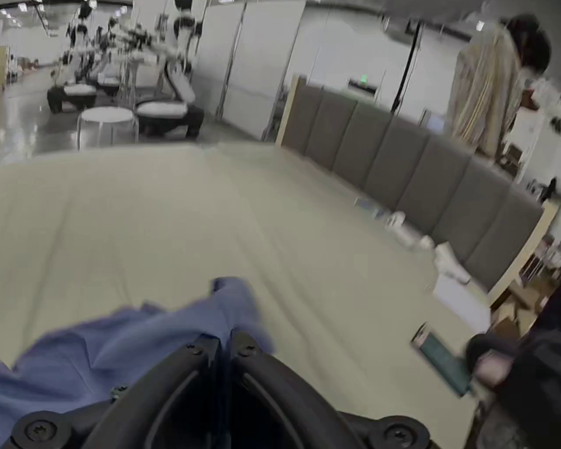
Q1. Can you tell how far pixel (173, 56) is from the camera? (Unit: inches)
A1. Depth: 67.8 inches.

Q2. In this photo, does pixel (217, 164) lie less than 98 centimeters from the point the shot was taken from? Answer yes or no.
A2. Yes

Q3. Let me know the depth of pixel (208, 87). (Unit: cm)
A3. Somewhere near 326.7 centimeters.

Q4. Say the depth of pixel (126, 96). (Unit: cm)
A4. 352.4 centimeters, roughly.

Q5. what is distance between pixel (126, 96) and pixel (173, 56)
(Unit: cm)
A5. ~271.8 centimeters

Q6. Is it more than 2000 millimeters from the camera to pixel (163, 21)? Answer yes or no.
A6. Yes

